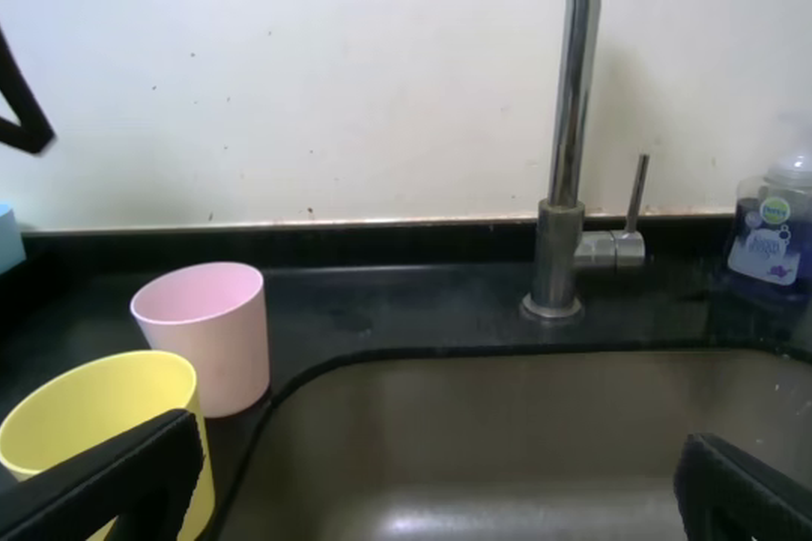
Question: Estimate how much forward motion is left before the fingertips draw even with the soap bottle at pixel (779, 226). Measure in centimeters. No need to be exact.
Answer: 31 cm

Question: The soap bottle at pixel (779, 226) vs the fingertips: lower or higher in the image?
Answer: higher

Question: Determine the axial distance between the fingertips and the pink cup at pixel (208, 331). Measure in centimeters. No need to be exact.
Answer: 16 cm

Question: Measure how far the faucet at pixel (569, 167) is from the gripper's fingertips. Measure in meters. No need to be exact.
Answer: 0.30 m

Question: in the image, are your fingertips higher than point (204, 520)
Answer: yes

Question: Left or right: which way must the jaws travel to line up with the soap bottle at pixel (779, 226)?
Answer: right

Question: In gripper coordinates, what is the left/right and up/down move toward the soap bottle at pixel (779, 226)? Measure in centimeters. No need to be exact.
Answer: right: 28 cm and down: 8 cm

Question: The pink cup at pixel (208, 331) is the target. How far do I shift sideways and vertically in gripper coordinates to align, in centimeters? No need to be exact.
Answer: left: 14 cm and down: 9 cm

